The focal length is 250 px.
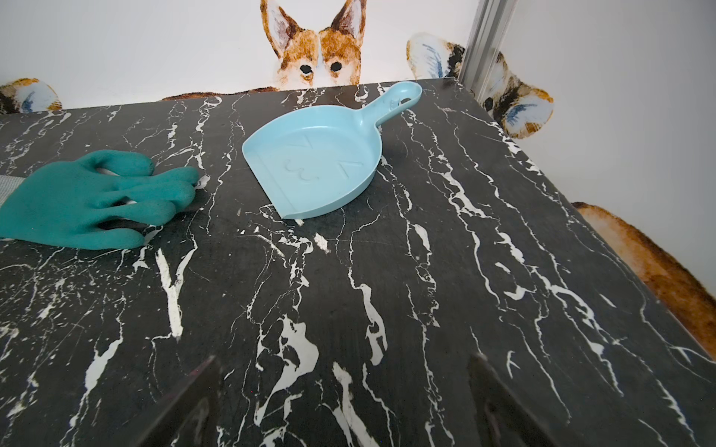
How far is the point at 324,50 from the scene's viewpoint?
1.245 ft

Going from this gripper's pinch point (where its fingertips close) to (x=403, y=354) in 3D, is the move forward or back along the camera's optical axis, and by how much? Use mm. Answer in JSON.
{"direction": "forward", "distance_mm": 68}

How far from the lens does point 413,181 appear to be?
0.843 ft

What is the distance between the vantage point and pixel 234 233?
0.222 metres

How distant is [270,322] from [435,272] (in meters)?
0.128

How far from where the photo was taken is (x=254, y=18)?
344mm

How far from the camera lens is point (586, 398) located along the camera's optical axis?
147 mm

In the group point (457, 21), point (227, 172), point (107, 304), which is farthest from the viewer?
point (457, 21)

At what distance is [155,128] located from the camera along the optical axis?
12.86 inches

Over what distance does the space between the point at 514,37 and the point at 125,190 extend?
496 mm

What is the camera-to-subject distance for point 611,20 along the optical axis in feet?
0.791

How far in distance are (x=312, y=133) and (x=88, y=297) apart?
0.799 ft

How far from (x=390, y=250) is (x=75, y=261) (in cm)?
26.2

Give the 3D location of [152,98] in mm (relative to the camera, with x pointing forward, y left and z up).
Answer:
(393, 306, 188)

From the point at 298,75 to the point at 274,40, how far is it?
0.053 metres

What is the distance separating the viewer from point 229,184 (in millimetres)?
259

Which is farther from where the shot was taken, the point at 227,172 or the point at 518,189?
the point at 227,172

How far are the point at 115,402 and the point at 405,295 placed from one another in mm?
192

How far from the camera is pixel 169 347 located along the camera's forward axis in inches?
6.59

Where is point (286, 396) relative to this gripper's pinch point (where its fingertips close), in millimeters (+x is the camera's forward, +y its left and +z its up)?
(55, 37, -45)

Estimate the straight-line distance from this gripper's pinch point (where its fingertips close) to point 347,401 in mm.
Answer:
70

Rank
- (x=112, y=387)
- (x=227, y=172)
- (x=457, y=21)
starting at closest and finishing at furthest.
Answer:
(x=112, y=387) → (x=227, y=172) → (x=457, y=21)

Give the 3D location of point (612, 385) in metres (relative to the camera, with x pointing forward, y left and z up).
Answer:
(0.150, -0.160, -0.089)

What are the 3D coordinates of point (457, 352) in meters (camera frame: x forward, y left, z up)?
(0.163, -0.071, -0.077)

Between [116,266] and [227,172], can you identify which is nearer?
[116,266]

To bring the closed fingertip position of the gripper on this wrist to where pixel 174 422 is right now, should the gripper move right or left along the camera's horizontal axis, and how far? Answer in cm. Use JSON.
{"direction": "left", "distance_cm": 4.5}

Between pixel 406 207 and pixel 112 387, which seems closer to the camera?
pixel 112 387
